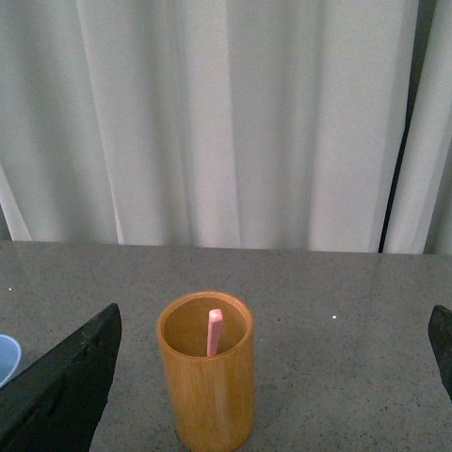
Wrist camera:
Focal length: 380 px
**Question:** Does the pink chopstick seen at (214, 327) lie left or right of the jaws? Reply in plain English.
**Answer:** The pink chopstick seen at (214, 327) is positioned to the gripper's left.

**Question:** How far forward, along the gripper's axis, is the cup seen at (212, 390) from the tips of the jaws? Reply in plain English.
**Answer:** The remaining forward travel before the fingers are even with the cup seen at (212, 390) is 11.7 cm.

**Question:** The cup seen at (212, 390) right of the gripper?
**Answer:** no

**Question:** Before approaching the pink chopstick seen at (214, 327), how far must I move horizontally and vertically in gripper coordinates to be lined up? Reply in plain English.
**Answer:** To center the pink chopstick seen at (214, 327) on the tool axis, the gripper moves 2.2 cm left and 9.1 cm down.

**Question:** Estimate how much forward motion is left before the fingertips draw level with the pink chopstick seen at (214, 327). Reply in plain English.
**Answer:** The gripper's remaining advance to be level with the pink chopstick seen at (214, 327) is 8.8 cm.

